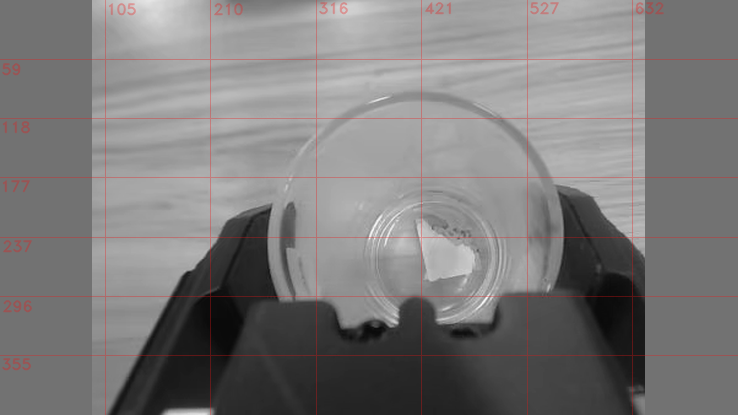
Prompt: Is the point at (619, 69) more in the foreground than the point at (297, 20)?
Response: Yes.

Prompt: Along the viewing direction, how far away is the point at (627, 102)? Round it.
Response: 16 cm.

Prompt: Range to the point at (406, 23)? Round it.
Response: 19 cm.

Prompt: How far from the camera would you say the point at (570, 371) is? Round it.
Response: 4 cm.

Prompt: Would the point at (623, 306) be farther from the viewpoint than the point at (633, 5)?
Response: No.

